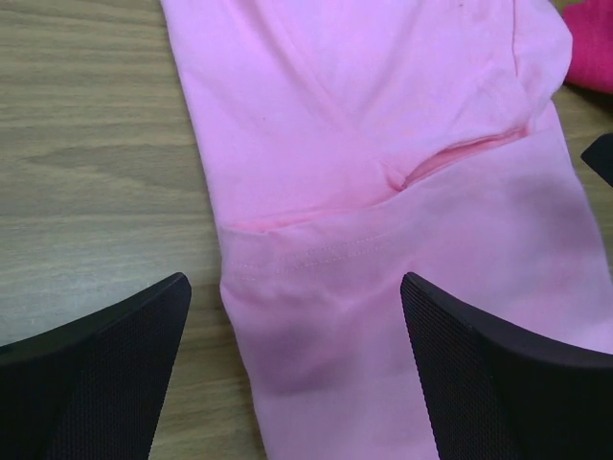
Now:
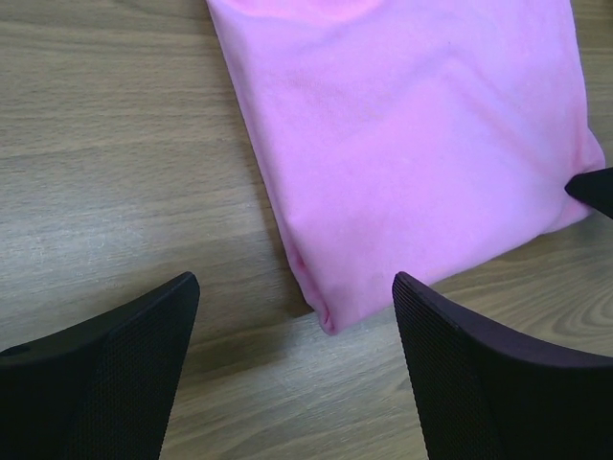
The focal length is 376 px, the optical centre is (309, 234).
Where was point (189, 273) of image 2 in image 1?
on the gripper
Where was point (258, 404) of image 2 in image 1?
out of view
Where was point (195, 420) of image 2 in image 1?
out of view
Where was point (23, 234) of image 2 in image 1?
out of view
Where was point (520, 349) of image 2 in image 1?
on the gripper
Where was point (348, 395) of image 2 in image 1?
out of view
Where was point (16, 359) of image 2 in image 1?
on the gripper
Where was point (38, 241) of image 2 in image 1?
out of view
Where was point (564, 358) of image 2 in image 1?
on the gripper
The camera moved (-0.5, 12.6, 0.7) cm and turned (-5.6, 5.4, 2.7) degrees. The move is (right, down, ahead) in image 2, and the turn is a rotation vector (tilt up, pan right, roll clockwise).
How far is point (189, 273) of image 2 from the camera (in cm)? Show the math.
Same point in image 1: it moves with the camera, so can't triangulate
Estimated depth ≈ 14.8 cm
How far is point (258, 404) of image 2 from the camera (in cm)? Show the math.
Same point in image 1: out of view, so can't triangulate
Estimated depth ≈ 17.9 cm
